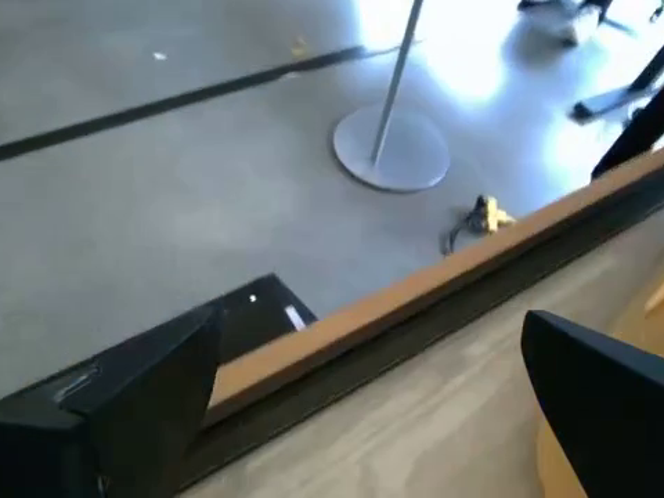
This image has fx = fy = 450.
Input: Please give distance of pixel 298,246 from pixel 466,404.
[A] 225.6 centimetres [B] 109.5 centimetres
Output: [B]
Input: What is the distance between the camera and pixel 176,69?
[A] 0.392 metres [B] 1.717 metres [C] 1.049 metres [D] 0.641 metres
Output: [B]
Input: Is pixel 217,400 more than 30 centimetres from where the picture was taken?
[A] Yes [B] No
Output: [B]
